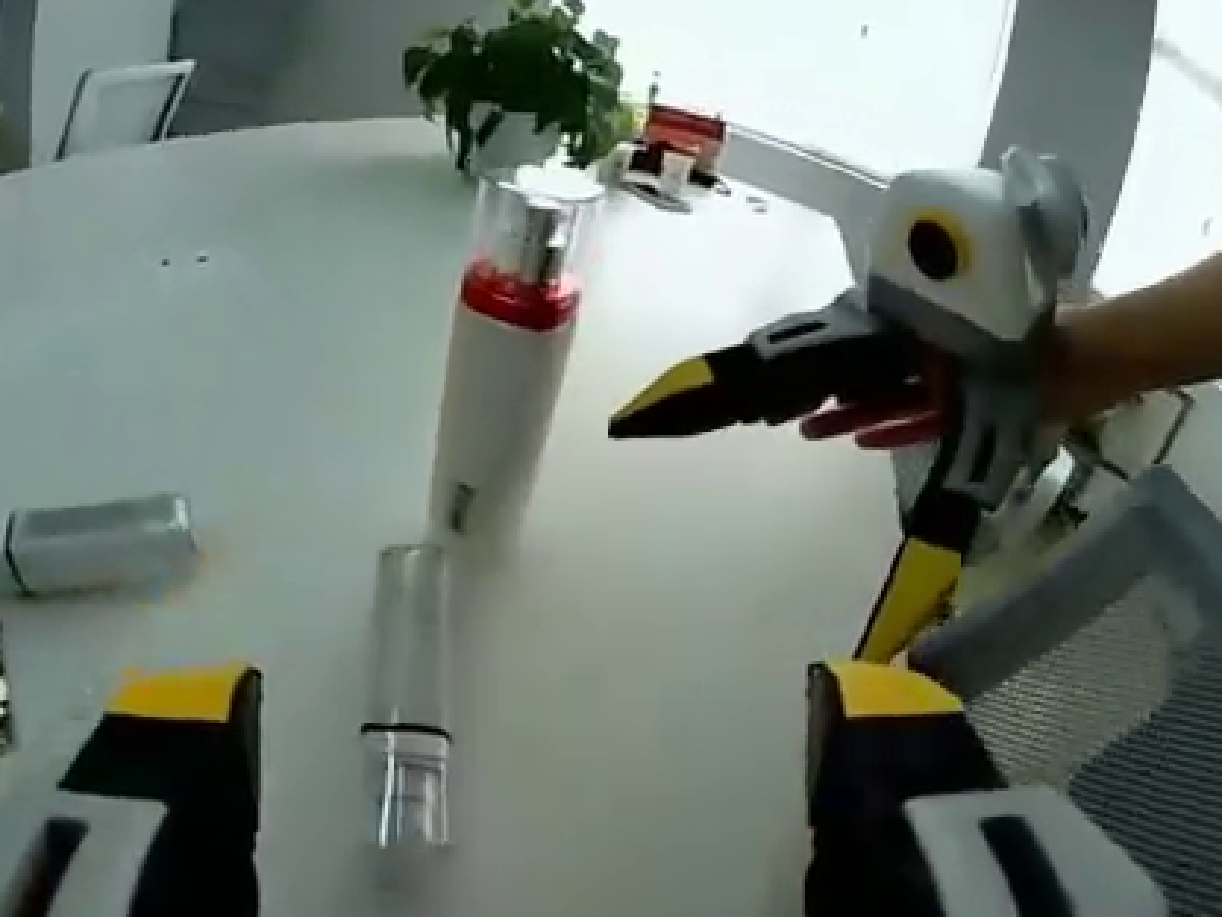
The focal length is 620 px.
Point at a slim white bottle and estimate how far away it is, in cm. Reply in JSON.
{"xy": [518, 307], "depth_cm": 21.2}
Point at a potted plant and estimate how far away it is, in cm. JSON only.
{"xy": [536, 69], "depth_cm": 85.2}
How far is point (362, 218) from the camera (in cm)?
67.6
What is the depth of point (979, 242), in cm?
16.9
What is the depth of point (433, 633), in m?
0.20
